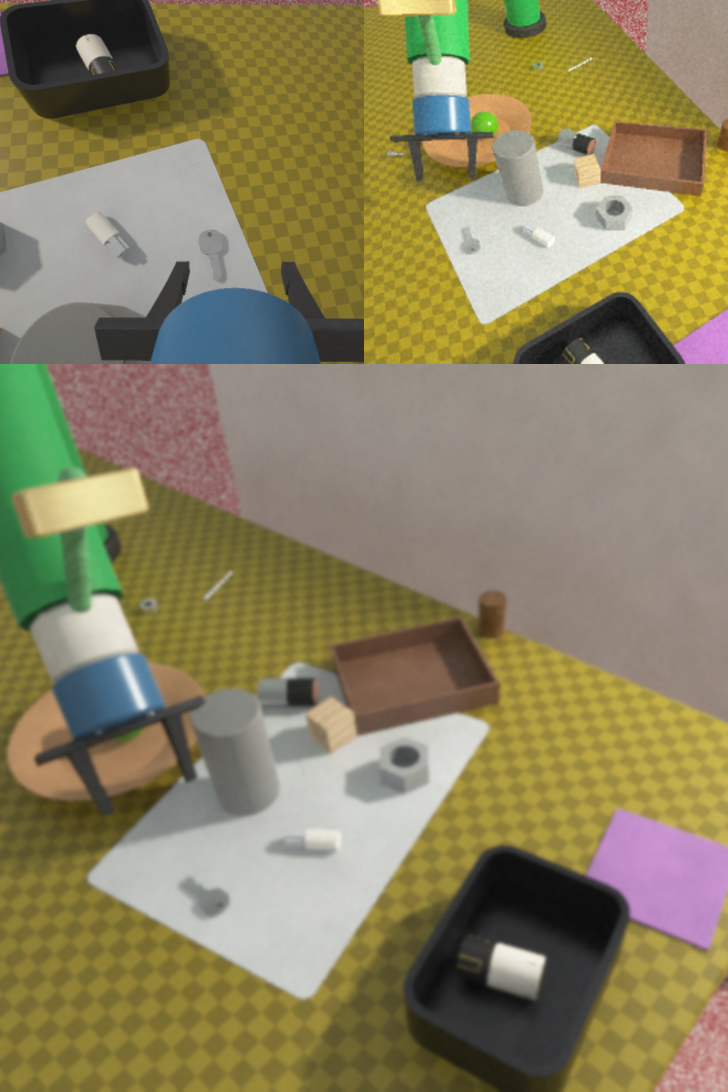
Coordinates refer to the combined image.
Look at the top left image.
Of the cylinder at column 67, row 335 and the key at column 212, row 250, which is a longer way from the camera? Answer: The key.
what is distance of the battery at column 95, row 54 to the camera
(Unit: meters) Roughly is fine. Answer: ~0.31 m.
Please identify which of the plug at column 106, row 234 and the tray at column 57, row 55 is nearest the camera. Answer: The plug.
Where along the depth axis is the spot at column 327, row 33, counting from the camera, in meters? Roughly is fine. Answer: ~0.37 m.
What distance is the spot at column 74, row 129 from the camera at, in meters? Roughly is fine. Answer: ~0.31 m.
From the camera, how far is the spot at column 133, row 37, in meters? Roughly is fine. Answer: ~0.35 m.
